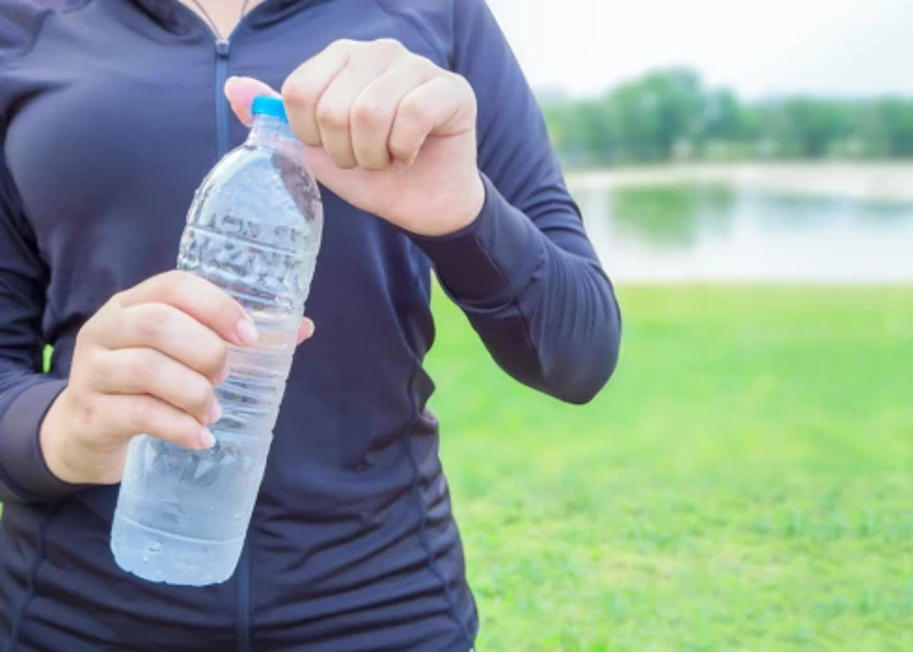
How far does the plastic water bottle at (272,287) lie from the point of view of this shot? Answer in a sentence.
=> The plastic water bottle at (272,287) sits 81.2 cm from the camera.
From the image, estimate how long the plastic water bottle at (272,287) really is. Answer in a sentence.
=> Taking its longest dimension, the plastic water bottle at (272,287) measures about 23.3 cm.
